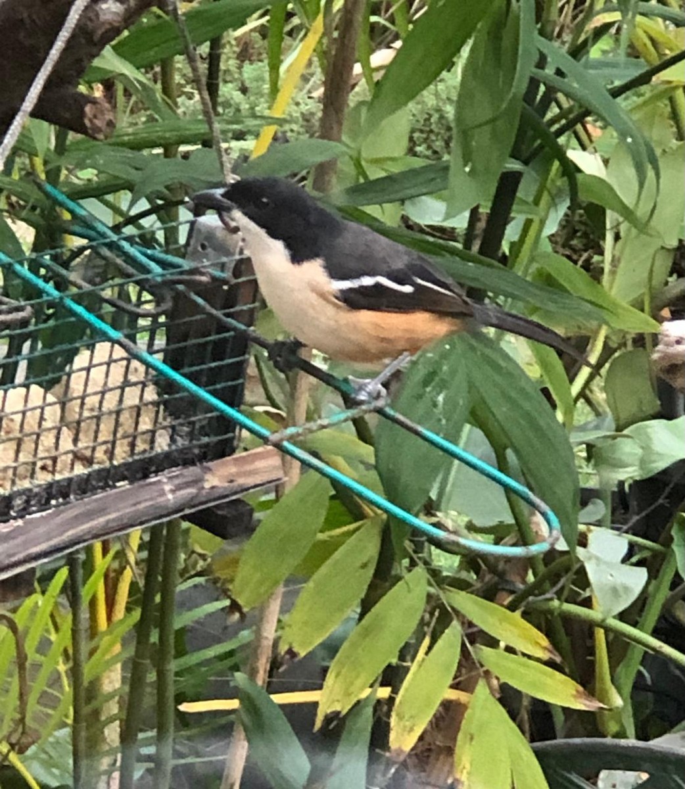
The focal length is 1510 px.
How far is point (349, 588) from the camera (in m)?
0.806
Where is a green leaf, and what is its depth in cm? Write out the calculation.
Location: (520, 425)
Opposite edges: (465, 334), (575, 538)
Apparent size = √((575 − 465)² + (538 − 334)²) = 232 px
Real size ≈ 10.9 cm
Depth = focal length × real size ÷ apparent size = 1510 × 10.9 ÷ 232 = 70.9 cm
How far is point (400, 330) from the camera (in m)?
0.759
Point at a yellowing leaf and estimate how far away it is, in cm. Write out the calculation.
Location: (373, 644)
Opposite edges: (315, 724), (425, 571)
Apparent size = √((425 − 315)² + (724 − 571)²) = 188 px
Real size ≈ 9.8 cm
Depth = focal length × real size ÷ apparent size = 1510 × 9.8 ÷ 188 = 78.7 cm
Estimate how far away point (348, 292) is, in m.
0.741
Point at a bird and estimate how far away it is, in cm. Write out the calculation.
Location: (348, 277)
Opposite edges: (190, 198), (575, 354)
Apparent size = √((575 − 190)² + (354 − 198)²) = 415 px
Real size ≈ 20.5 cm
Depth = focal length × real size ÷ apparent size = 1510 × 20.5 ÷ 415 = 74.6 cm
